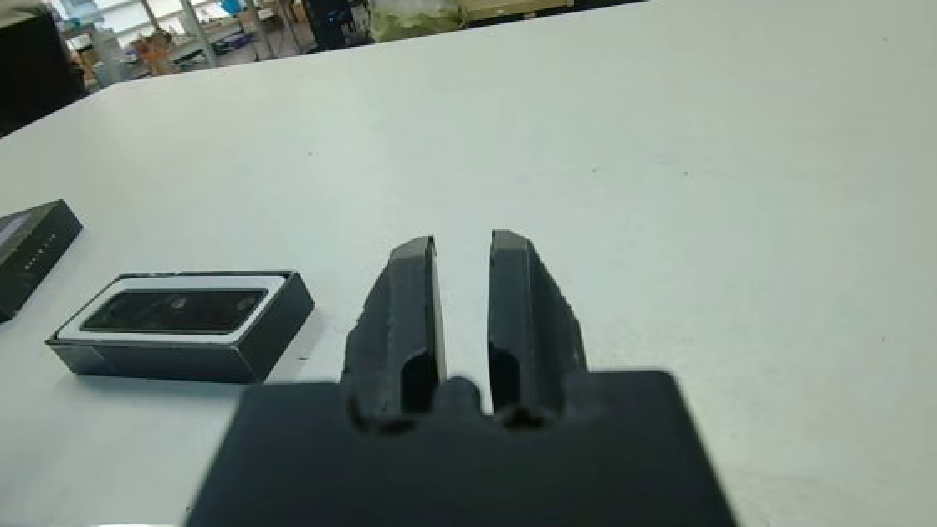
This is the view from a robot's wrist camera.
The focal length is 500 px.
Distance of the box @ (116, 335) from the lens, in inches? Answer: 8.4in
